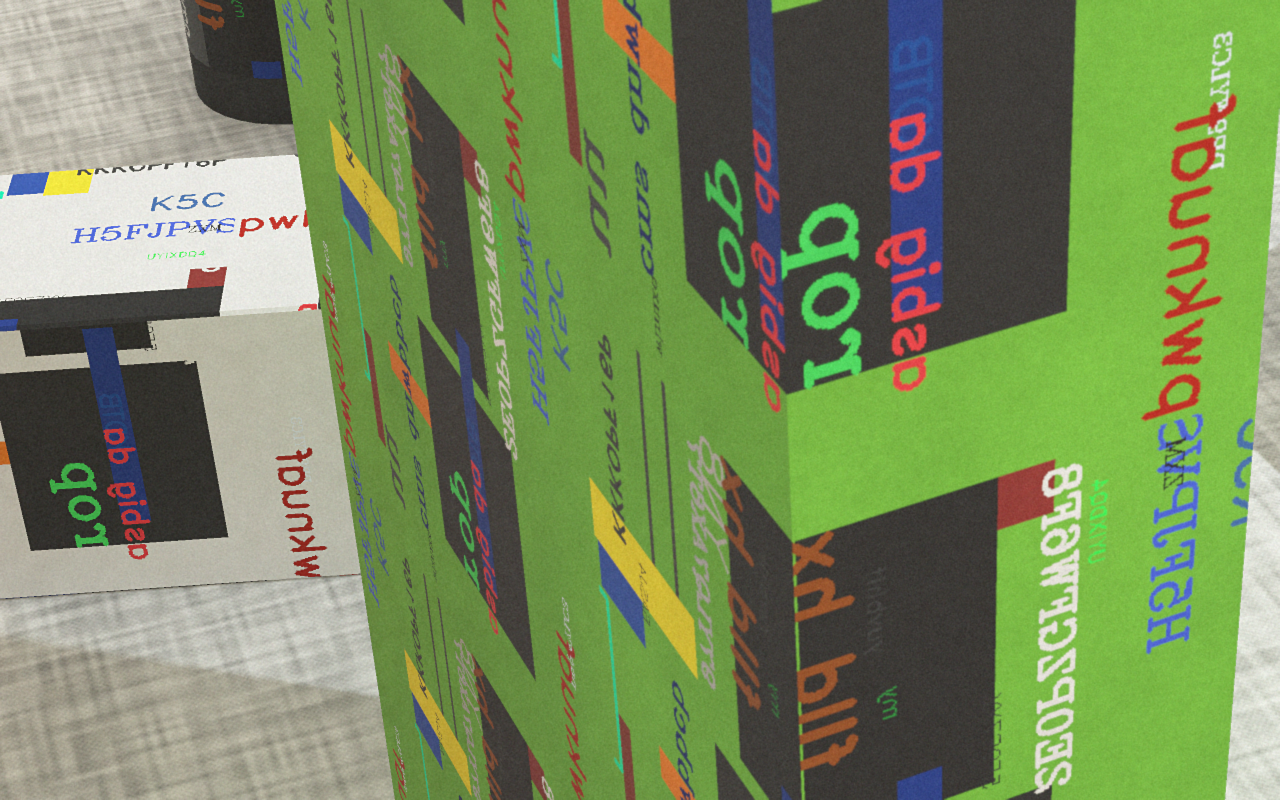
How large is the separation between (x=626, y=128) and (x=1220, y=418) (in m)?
0.073

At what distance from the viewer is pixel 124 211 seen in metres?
0.618

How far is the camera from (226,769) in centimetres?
57.1

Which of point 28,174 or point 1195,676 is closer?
point 1195,676

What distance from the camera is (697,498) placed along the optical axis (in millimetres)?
313

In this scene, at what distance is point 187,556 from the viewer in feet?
2.023

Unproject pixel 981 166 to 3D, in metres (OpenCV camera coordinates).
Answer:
(0.034, -0.023, 0.272)

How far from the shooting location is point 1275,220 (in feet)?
2.371

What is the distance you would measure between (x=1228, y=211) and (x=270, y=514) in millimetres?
356

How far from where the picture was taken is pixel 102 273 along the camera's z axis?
0.597 m

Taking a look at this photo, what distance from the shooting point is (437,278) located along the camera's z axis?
0.398 m

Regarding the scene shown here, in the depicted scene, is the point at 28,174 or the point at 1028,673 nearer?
the point at 1028,673

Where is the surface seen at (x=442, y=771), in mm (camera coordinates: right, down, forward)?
(-35, 67, 495)

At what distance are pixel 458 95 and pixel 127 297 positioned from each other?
0.244m

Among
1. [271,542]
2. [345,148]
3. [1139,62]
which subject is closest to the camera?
[1139,62]

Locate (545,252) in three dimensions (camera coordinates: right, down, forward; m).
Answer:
(-0.012, -0.018, 0.343)

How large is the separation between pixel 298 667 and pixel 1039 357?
0.335 metres

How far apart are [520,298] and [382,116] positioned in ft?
0.183

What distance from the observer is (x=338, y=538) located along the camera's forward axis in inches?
24.22

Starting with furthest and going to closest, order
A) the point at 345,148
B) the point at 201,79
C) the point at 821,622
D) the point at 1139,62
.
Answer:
the point at 201,79 → the point at 345,148 → the point at 821,622 → the point at 1139,62

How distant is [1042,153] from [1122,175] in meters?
0.011

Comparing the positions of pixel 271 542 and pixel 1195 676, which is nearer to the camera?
pixel 1195 676

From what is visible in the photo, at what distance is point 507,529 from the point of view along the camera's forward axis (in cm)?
40.0
